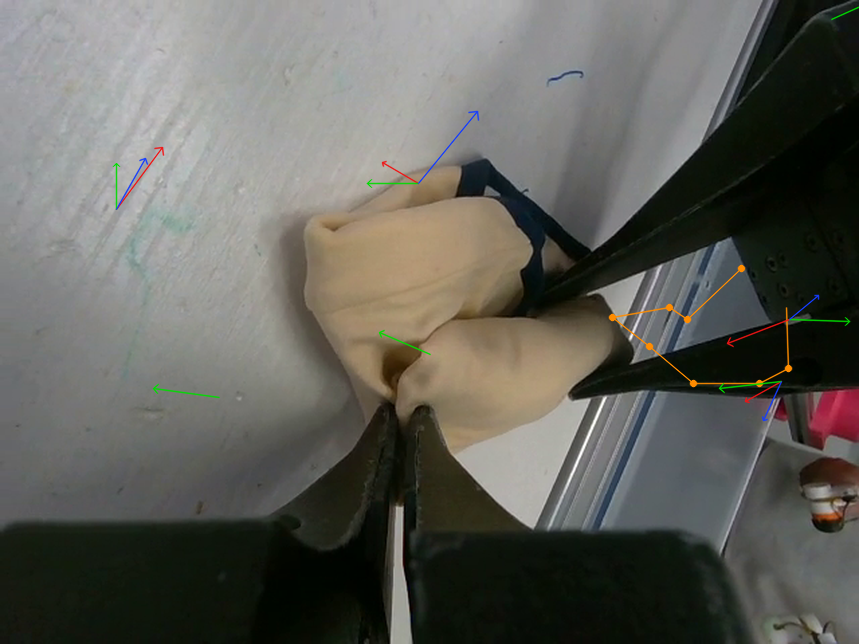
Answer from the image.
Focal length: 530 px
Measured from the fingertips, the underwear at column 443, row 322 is 28 millimeters away.
